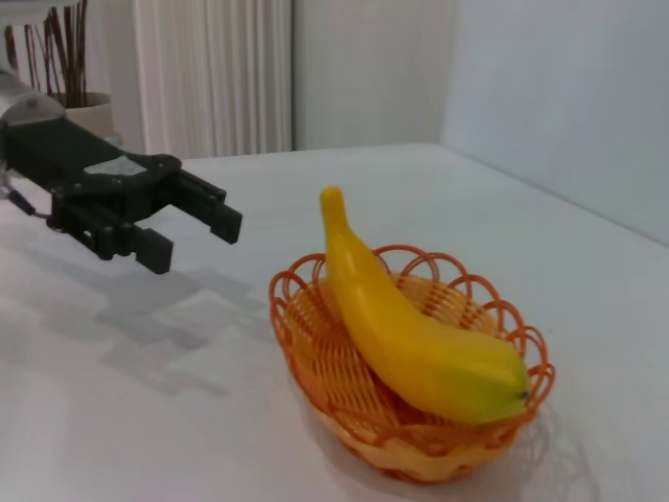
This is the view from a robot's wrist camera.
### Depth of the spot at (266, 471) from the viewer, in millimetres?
Around 292 mm.

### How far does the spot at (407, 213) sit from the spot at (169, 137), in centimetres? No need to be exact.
It's about 130 cm.

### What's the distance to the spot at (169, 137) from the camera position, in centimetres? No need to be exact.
Somewhere near 175 cm.

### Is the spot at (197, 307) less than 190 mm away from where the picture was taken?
Nope

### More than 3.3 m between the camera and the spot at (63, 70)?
Nope

